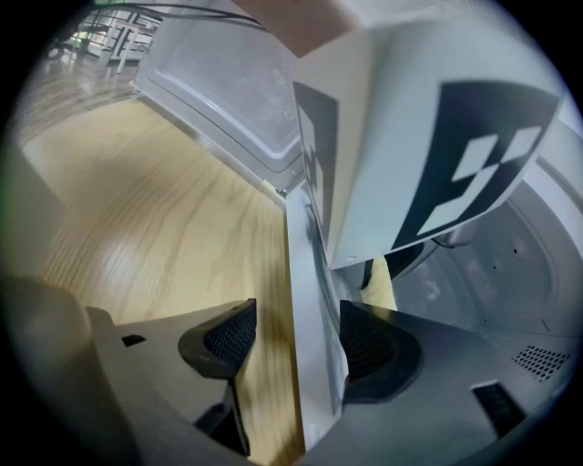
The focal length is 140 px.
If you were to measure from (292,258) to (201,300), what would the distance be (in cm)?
9.4

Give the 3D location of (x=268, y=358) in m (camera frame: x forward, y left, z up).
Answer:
(0.090, 0.021, -0.103)

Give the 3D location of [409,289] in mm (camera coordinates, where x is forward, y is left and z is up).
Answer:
(243, -262, -128)

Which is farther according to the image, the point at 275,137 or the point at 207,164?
the point at 275,137

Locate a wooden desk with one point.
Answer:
(154, 227)

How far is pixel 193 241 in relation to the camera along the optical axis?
101mm

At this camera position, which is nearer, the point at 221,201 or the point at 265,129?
the point at 221,201

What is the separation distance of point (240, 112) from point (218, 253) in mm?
190

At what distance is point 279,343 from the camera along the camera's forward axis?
10.4 cm

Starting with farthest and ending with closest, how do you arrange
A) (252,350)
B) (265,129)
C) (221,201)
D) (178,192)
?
(265,129) > (221,201) > (178,192) > (252,350)

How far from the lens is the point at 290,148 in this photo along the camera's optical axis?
0.18 metres

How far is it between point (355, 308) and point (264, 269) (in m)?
0.10

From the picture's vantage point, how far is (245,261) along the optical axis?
130 millimetres

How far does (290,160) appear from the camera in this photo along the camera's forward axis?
0.634 feet

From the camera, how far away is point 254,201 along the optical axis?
189 mm

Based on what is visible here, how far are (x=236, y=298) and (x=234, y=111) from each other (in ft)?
0.76

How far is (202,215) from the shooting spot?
11.8 cm

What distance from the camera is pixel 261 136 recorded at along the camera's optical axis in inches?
6.91
